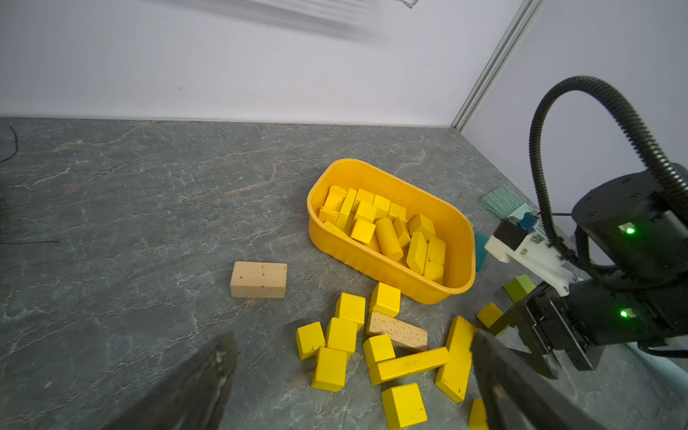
**Which direction, left or right, aligns the end effector with the plain tan wooden block at [259, 280]?**
Left.

**How much left-right adjustment before the fingers are lined up with the green wooden cube at [519, 287]? No need to be exact. Spell it out.**
Twenty-seven centimetres to the right.

**What's the depth of the plain tan wooden block at [259, 280] in this frame? No need to be exact. Spell it out.**
Twenty-seven centimetres.

**Depth reading at the yellow-orange oval plastic tub at [349, 173]? No need to be exact. Spell it out.**
Forty-two centimetres.

**How far is the green wooden cube at [519, 287] from where the picture was taken? No need to be exact. Spell it out.**
Thirty-eight centimetres.

